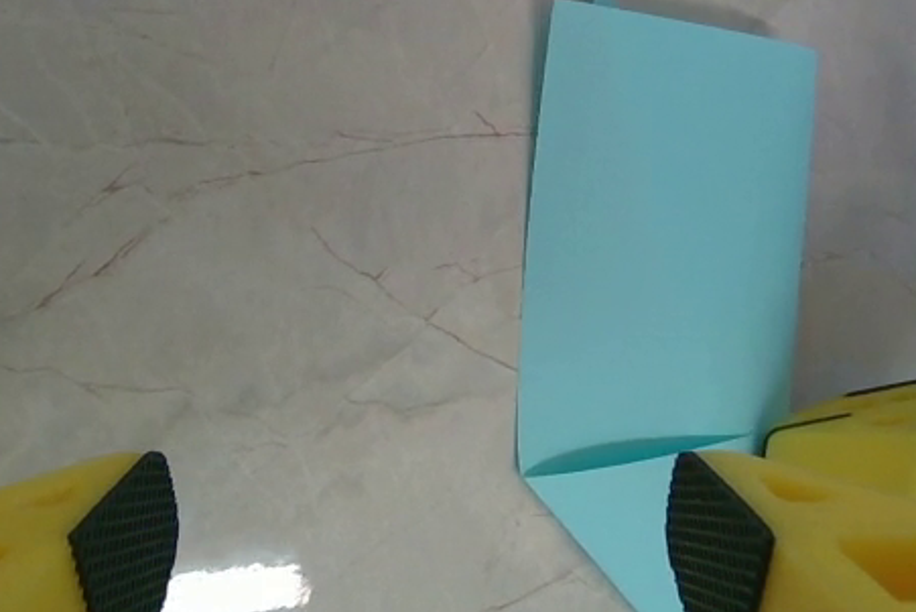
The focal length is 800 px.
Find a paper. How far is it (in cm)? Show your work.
Pixel: (671, 228)
Edge pixels: (629, 602), (685, 23)
Apparent size = √((685 - 629)² + (602 - 23)²) = 582 px
Real size ≈ 14.0 cm
Depth = focal length · real size / apparent size = 800 · 14.0 / 582 = 19.2 cm
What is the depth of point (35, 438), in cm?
11.1
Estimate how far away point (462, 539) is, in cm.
16.0
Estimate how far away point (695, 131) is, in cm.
19.4
